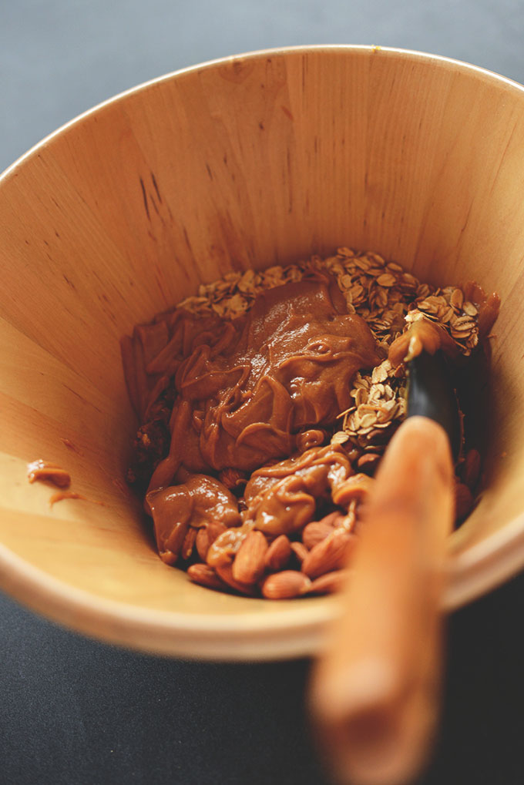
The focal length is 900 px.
In the depth comparison of the caramel-colored spread at (x=258, y=414) and the whole almond at (x=250, y=558), the closer one is the whole almond.
Seen from the camera, the spot at (x=286, y=75) lies at a depth of 42 centimetres.
The distance from the camera to the spot at (x=255, y=255) is 46 centimetres.
